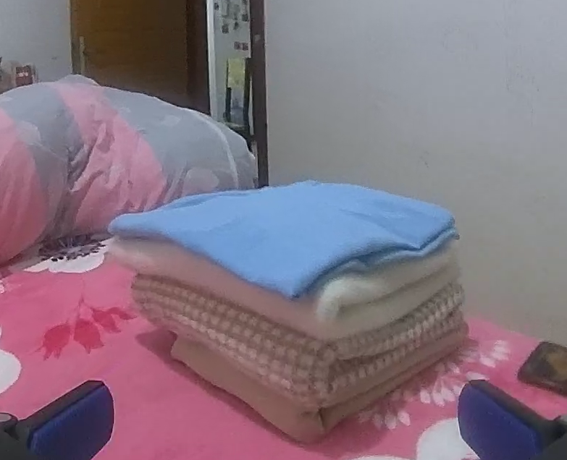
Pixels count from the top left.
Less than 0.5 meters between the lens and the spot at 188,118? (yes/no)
no
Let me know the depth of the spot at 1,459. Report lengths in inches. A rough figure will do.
3 inches
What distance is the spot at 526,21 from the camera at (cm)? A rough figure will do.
115 centimeters
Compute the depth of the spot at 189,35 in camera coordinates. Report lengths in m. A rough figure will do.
2.67 meters
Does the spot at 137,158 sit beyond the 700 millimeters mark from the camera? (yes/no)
yes
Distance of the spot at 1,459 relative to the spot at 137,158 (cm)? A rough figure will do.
97 centimeters
